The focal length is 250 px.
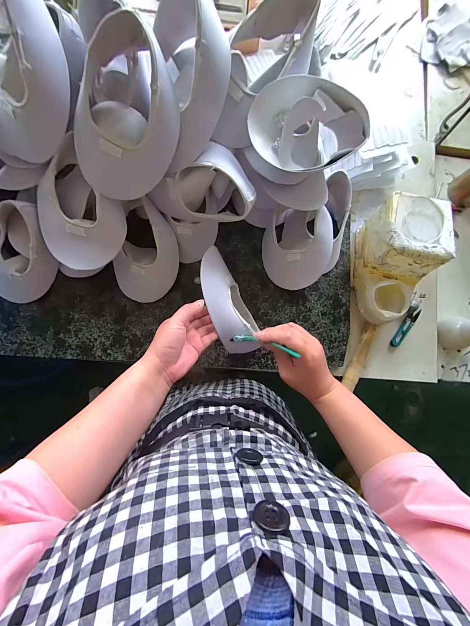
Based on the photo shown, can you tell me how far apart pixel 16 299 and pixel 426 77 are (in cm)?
102.1

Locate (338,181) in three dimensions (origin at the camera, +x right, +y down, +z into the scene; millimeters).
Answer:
(197, -251, 481)

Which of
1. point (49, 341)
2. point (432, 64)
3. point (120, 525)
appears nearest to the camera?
point (120, 525)

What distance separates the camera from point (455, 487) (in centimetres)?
28.4

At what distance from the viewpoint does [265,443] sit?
0.266m

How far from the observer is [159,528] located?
0.155 m

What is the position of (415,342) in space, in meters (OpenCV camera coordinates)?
(0.376, 0.061, 0.527)

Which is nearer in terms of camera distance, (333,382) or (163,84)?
(163,84)

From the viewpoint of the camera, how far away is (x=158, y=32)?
1.010ft

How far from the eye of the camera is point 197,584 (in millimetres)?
134

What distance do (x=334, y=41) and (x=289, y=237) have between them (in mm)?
500

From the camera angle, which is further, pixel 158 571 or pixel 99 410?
pixel 99 410

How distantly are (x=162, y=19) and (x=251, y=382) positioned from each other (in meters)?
0.507

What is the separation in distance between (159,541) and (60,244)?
1.374ft

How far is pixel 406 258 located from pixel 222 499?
43.7 cm

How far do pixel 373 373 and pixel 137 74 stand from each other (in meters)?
0.620

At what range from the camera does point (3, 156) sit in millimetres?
383

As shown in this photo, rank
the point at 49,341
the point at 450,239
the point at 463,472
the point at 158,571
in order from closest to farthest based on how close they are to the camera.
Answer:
the point at 158,571 → the point at 450,239 → the point at 49,341 → the point at 463,472

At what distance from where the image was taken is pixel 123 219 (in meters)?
0.394

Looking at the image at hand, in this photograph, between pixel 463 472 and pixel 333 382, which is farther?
pixel 463 472

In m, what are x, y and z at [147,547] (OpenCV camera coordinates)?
(-0.051, 0.136, 0.147)

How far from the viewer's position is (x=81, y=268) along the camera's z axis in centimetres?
41.0

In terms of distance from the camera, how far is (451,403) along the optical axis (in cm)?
123.7
